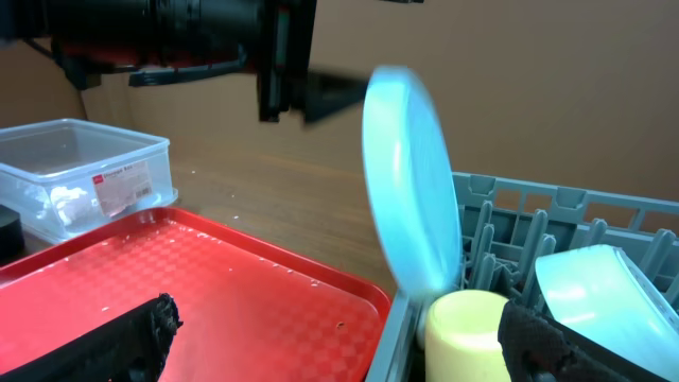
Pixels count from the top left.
<question>The yellow cup at (463, 349): how far above or below the gripper axis, as the wrist camera sees it? Report lengths in millimetres.</question>
<answer>down: 86 mm</answer>
<question>From the fingertips, how would one move along the gripper's axes to arrive at the red tray at (283, 317)? Report lengths in millimetres.</question>
<answer>left: 53 mm, then down: 184 mm, then forward: 184 mm</answer>
<question>Which way is the yellow cup at (463, 349), left or right of the gripper jaws?</question>
<answer>right</answer>
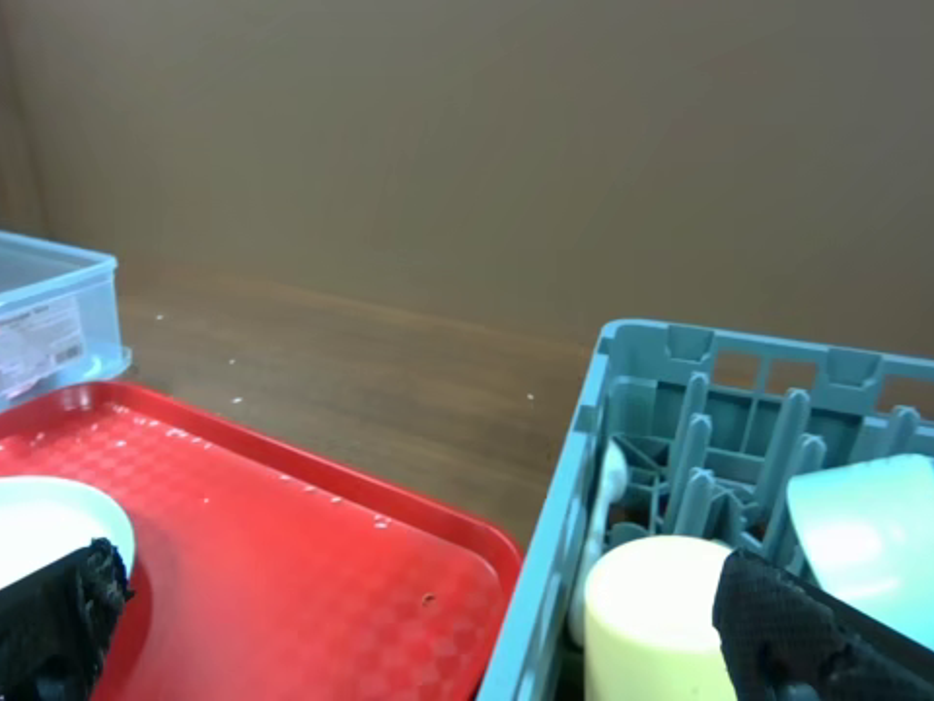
<question>The red tray at (325, 585): how far above or below the gripper axis, as the wrist camera sees it? Report lengths in millimetres.</question>
<answer>down: 186 mm</answer>
<question>From the fingertips, how would one move along the gripper's axes to arrive at the yellow cup at (652, 641)? Report lengths in millimetres.</question>
<answer>right: 70 mm, then down: 87 mm, then forward: 63 mm</answer>
<question>Which way is the red tray at (325, 585), left or right of the gripper jaws?</question>
<answer>left</answer>
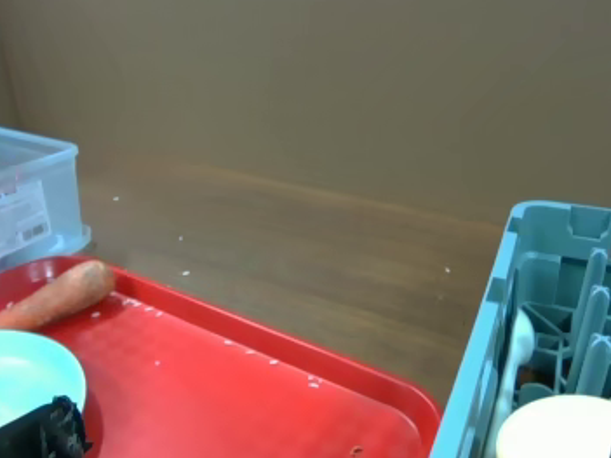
<question>The red tray at (263, 437): how far above or below the gripper axis, as the wrist camera sees it? Report lengths in millimetres.</question>
<answer>down: 186 mm</answer>
<question>Which way is the red tray at (263, 437), left or right of the gripper jaws?</question>
<answer>left</answer>
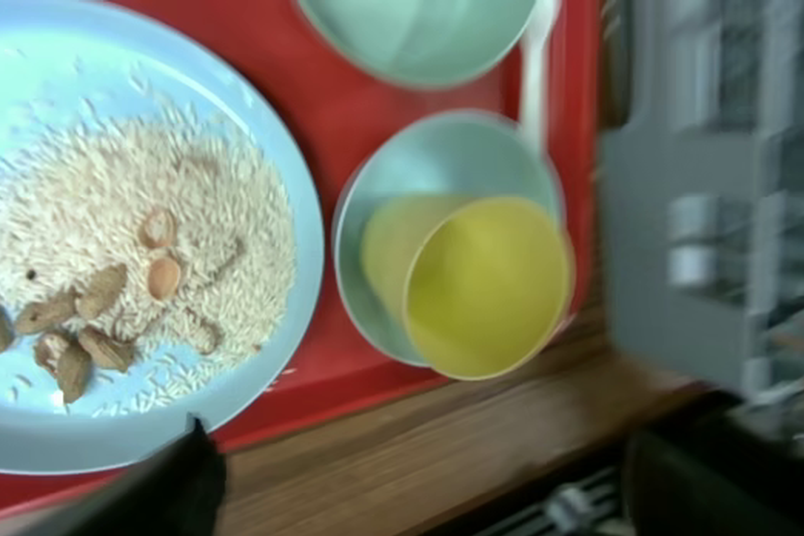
<question>The plate at (79, 54): how far above or below the gripper axis, as the wrist camera sees it? Report lengths in millimetres.</question>
<answer>up: 66 mm</answer>
<question>Which way is the plate at (79, 54), left or right of the gripper jaws?</question>
<answer>left</answer>
